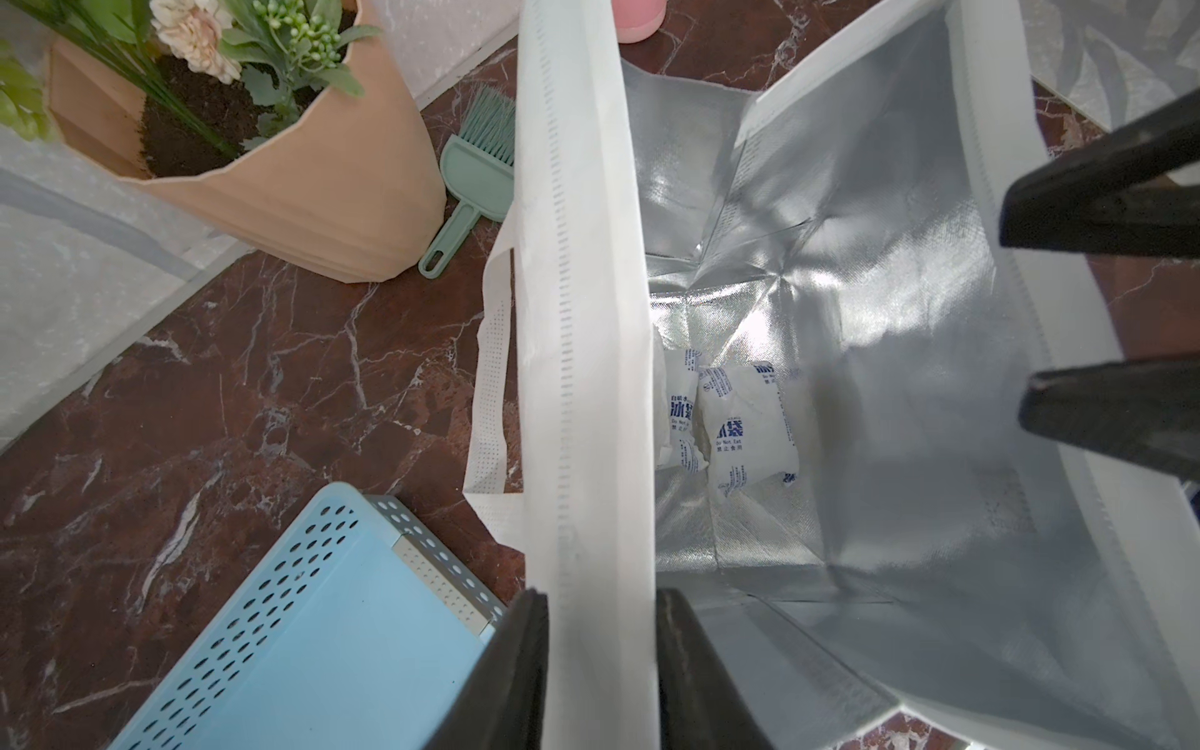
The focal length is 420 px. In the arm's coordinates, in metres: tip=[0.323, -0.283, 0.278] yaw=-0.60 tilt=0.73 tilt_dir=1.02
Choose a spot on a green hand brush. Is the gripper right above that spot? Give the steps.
Green hand brush: at (477, 154)
Spot straight below the gripper: (598, 610)
Offset right in the image ≈ -0.133 m
Offset up in the image ≈ 0.334 m
Image right, in the arm's axes = (cos(yaw), sin(yaw)) = (cos(-0.60), sin(-0.60)) = (0.825, -0.565)
Image up, in the arm's axes = (-sin(yaw), cos(yaw)) = (0.565, 0.825)
Move = offset right · image right + offset up · image up = -0.133 · (0.825, -0.565) + 0.334 · (0.565, 0.825) = (0.079, 0.351) m
Goal = tip + move = (0.323, -0.283) + (0.079, 0.351) = (0.402, 0.068) m
Length of the move = √(0.079² + 0.351²) = 0.360 m
Lined up (within 0.02 m)? 0.360 ≥ 0.02, so no
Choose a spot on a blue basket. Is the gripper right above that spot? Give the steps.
Blue basket: at (339, 649)
Spot straight below the gripper: (598, 610)
Offset right in the image ≈ -0.227 m
Offset up in the image ≈ -0.090 m
Image right, in the arm's axes = (cos(yaw), sin(yaw)) = (cos(-0.60), sin(-0.60)) = (0.825, -0.565)
Image up, in the arm's axes = (-sin(yaw), cos(yaw)) = (0.565, 0.825)
Move = offset right · image right + offset up · image up = -0.227 · (0.825, -0.565) + (-0.090) · (0.565, 0.825) = (-0.238, 0.054) m
Goal = tip + move = (0.323, -0.283) + (-0.238, 0.054) = (0.085, -0.229) m
Length of the move = √((-0.238)² + 0.054²) = 0.244 m
Lined up (within 0.02 m)? 0.244 ≥ 0.02, so no
